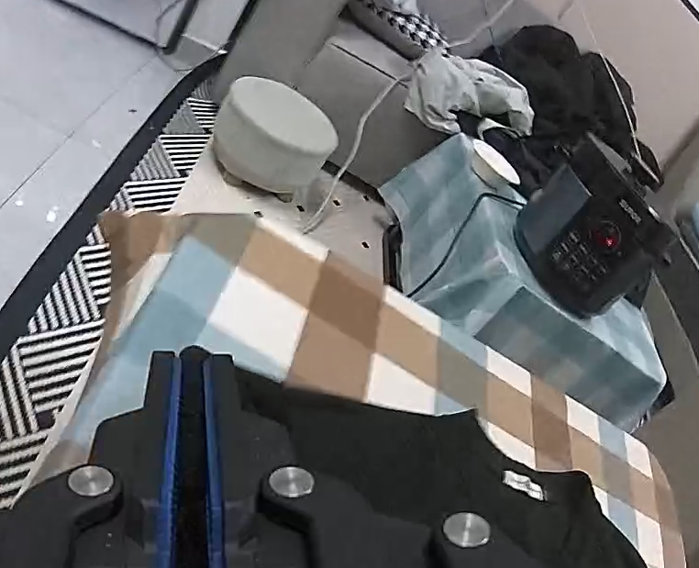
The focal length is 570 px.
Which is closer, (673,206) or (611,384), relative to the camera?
(611,384)

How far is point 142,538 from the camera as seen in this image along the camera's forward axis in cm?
7.4

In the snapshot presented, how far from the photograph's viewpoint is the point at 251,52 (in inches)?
53.24

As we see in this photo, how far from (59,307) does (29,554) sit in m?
0.880

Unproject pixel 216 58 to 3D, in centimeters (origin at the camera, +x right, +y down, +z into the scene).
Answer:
(-37.9, -67.4, 156.8)

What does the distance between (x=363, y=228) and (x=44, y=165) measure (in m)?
0.826

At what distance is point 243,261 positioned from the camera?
1.394 ft

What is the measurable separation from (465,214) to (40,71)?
1066 mm

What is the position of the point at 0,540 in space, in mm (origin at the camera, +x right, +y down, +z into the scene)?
(-45, 37, 62)

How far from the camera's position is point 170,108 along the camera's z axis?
1376 millimetres

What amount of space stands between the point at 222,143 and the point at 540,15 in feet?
4.838

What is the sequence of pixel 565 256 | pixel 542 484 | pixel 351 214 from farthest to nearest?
pixel 351 214 > pixel 565 256 > pixel 542 484

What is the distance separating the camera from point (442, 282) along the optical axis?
3.564 feet

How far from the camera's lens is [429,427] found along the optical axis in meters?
0.399

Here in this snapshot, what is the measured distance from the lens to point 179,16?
4.834 ft

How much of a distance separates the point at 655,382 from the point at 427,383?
0.888 meters

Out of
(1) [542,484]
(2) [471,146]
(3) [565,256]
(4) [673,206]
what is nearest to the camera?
(1) [542,484]

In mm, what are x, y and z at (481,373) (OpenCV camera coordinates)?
(126, 84, 519)

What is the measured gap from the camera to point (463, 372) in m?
0.504

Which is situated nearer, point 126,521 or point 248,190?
point 126,521

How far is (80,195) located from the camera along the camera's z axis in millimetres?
1017

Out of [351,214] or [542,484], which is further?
[351,214]

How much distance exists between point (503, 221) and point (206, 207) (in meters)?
0.618
